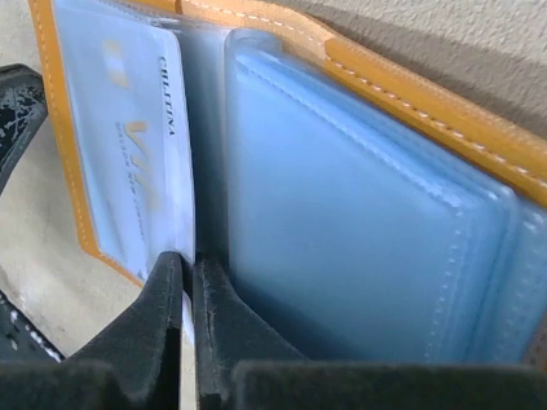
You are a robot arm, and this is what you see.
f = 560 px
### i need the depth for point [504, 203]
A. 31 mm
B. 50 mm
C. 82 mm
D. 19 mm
C. 82 mm

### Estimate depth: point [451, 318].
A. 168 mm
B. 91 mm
B. 91 mm

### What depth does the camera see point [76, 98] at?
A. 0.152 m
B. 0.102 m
A. 0.152 m

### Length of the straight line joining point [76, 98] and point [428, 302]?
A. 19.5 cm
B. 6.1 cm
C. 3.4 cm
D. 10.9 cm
D. 10.9 cm

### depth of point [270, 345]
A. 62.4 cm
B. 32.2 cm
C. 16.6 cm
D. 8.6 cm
D. 8.6 cm

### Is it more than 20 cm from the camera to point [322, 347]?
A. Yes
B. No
B. No

